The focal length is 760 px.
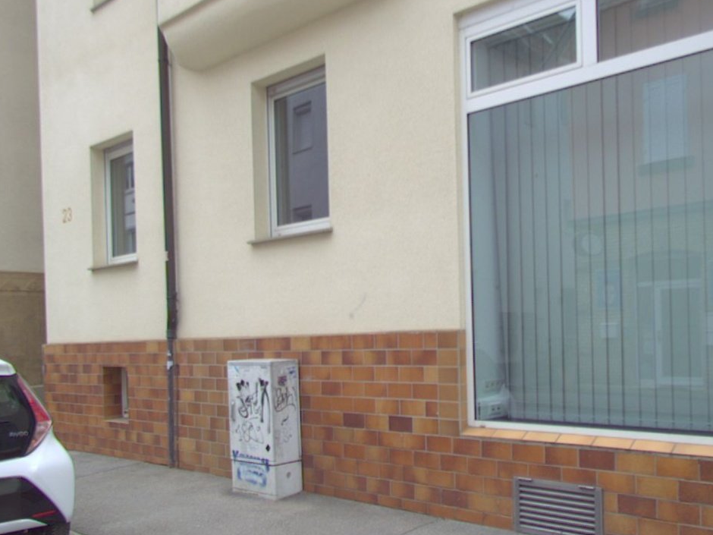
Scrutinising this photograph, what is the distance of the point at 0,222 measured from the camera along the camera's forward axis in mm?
12641

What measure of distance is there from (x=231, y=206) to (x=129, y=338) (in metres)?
2.21

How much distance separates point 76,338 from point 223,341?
3.16 m

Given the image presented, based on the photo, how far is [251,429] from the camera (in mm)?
6338

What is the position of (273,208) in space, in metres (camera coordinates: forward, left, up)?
(7.20, 0.78, 0.54)

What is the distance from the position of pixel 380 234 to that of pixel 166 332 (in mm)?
3163

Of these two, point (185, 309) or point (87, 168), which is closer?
point (185, 309)

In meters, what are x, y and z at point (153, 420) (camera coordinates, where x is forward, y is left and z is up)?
(8.01, 2.17, -1.60)

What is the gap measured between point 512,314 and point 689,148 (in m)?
1.64

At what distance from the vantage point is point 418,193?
18.7ft

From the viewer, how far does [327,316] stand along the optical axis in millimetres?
6306

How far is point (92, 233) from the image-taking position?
919cm

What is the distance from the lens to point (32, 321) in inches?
506

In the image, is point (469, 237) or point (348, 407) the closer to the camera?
point (469, 237)

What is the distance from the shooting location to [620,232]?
5069 mm

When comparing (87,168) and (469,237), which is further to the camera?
(87,168)

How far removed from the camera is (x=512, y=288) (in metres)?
5.61

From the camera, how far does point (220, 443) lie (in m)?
7.16

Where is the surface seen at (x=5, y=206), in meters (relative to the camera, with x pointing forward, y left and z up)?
(12.72, 5.83, 0.98)

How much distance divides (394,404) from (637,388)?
176 cm

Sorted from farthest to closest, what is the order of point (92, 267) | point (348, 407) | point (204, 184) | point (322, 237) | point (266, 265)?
point (92, 267) → point (204, 184) → point (266, 265) → point (322, 237) → point (348, 407)

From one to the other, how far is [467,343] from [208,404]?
10.2 feet

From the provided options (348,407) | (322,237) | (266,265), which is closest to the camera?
(348,407)
